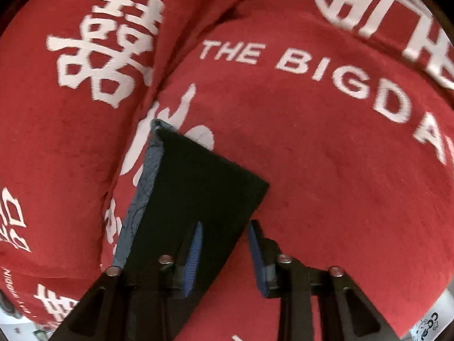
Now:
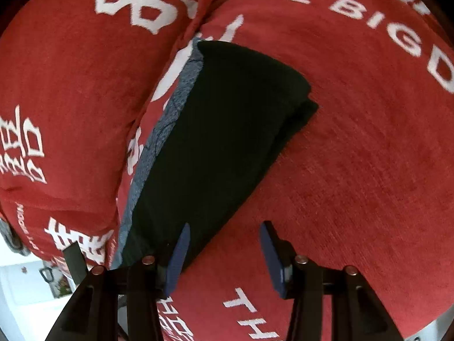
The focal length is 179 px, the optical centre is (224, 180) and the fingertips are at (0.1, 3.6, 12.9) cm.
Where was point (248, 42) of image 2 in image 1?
[202, 117]
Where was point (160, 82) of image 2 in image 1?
[126, 155]
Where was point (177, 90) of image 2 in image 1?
[143, 173]
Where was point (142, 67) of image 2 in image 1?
[107, 141]
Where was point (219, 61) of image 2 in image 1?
[176, 151]
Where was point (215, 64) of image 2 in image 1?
[173, 152]
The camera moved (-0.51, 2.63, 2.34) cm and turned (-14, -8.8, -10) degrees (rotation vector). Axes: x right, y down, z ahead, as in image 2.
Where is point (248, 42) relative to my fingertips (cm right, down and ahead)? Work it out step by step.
In image 1: (202, 117)
Lens distortion: too large to triangulate
Estimated depth ≈ 14.0 cm
Right of the camera ≈ 2.4 cm
Down from the camera ≈ -13.9 cm
From the fingertips = (right, down, depth) - fingertips = (2.4, -13.9, 14.0) - (0.1, 3.6, 12.9) = (2.3, -17.5, 1.1) cm
If I closed now, would that point be between the fingertips? no
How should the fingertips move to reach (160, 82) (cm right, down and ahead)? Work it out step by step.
In image 1: (126, 155)
Lens distortion: too large to triangulate
Estimated depth ≈ 24.7 cm
Right of the camera ≈ -10.4 cm
Down from the camera ≈ -16.0 cm
From the fingertips = (right, down, depth) - fingertips = (-10.4, -16.0, 24.7) - (0.1, 3.6, 12.9) = (-10.5, -19.6, 11.8) cm
If I closed now, would that point be between the fingertips? no
